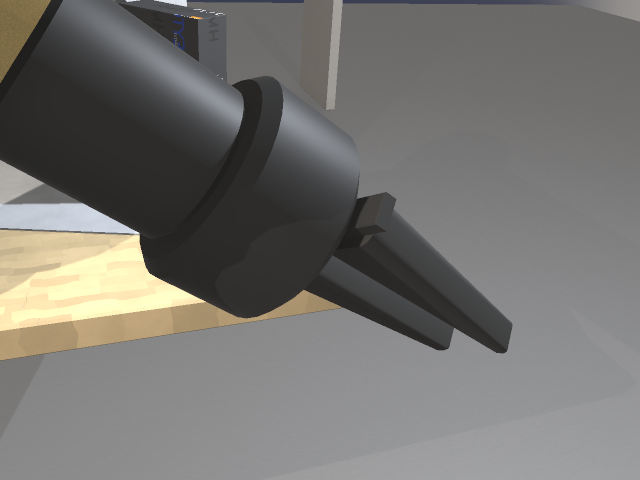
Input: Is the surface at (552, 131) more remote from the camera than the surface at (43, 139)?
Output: Yes.
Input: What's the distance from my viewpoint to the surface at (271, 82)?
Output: 224 millimeters.
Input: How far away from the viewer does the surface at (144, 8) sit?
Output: 559 millimeters.
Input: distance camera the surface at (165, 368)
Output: 1295 millimeters.
